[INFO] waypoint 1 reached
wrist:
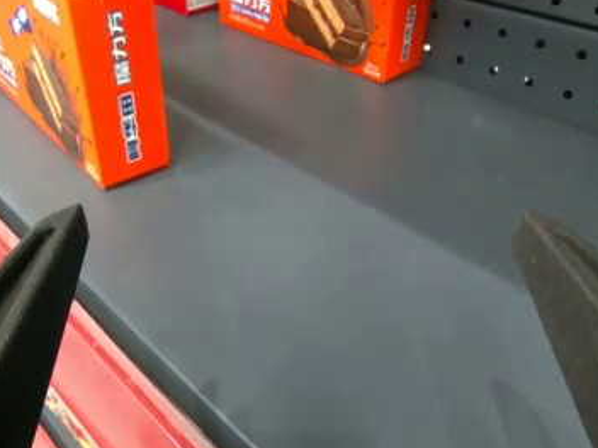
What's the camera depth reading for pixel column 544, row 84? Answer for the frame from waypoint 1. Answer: 39.8 centimeters
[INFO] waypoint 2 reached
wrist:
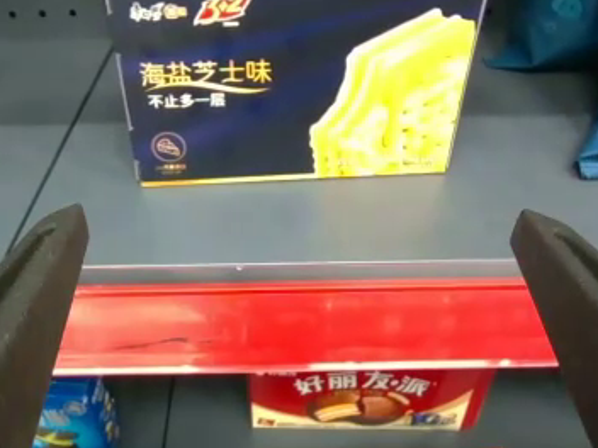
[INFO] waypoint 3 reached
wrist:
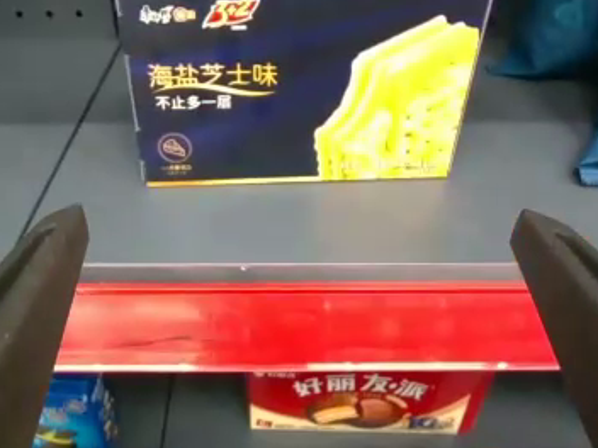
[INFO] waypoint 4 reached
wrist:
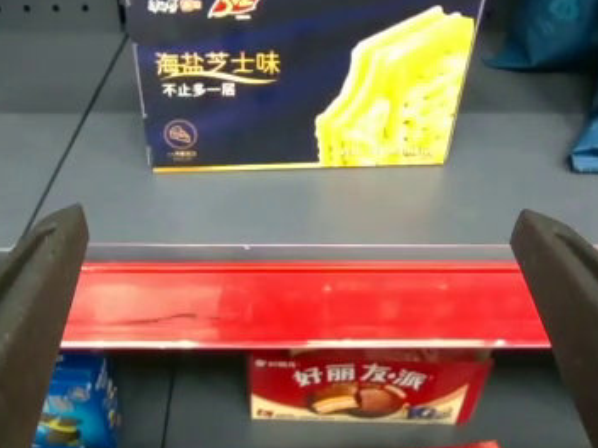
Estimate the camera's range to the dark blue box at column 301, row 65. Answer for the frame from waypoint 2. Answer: 27.8 centimeters
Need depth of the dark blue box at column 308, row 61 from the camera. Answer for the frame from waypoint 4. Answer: 29.3 centimeters
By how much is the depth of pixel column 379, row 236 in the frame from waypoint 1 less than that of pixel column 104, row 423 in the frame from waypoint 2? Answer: 28.5 centimeters
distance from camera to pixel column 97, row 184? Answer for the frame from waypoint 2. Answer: 28.8 centimeters
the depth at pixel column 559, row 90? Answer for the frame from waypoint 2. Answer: 39.2 centimeters
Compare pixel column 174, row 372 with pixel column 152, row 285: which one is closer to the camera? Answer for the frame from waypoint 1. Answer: pixel column 174, row 372
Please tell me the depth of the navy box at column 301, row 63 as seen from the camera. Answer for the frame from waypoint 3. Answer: 28.0 centimeters
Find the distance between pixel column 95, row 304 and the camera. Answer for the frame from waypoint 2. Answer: 23.5 centimeters
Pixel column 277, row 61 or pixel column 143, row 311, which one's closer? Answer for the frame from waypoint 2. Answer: pixel column 143, row 311
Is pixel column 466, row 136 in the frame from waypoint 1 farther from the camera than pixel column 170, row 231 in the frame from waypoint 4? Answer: yes
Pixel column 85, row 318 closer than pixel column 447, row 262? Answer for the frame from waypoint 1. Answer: yes
